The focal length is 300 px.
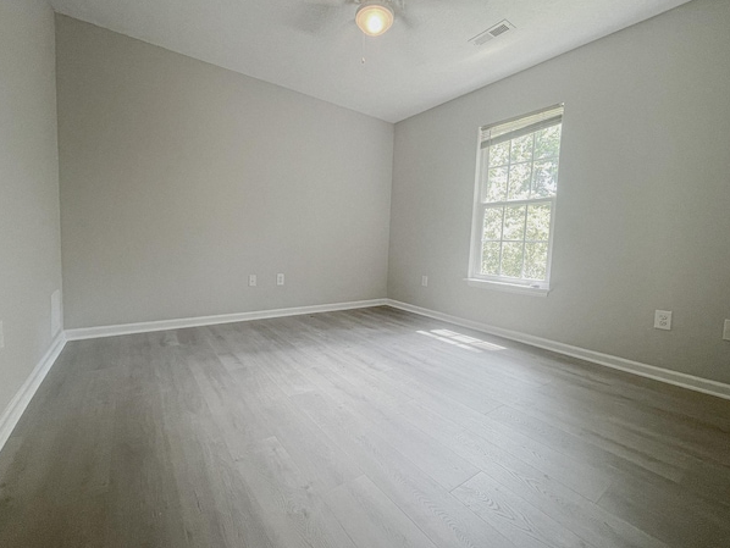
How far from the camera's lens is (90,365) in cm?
195

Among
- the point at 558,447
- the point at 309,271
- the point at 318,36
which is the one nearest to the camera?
the point at 558,447

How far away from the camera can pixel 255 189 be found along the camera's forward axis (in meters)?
3.15

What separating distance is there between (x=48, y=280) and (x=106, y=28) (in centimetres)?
207

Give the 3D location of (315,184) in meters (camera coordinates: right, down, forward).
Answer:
(-0.60, -1.08, 3.55)

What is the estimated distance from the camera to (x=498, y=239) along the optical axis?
10.1 feet

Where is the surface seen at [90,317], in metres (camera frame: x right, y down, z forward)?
(-2.31, 0.37, 2.45)

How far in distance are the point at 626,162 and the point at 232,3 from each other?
3043mm

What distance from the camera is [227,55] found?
2645 mm

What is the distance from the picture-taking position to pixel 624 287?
7.50ft

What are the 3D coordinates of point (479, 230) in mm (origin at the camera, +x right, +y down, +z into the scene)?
(1211, -474, 3231)

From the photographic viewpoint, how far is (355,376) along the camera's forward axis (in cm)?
197

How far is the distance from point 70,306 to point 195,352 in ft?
3.81

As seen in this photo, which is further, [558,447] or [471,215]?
[471,215]

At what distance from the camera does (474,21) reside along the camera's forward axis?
215cm

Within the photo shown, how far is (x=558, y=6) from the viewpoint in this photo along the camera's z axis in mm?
1987

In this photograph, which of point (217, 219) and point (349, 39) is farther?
point (217, 219)

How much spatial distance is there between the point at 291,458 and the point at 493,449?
86cm

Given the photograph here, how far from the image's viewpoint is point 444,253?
3.53m

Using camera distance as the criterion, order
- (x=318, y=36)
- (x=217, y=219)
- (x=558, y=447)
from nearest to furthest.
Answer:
(x=558, y=447) → (x=318, y=36) → (x=217, y=219)

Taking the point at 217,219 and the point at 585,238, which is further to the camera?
the point at 217,219

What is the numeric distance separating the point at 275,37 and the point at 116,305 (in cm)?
264

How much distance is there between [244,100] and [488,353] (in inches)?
132
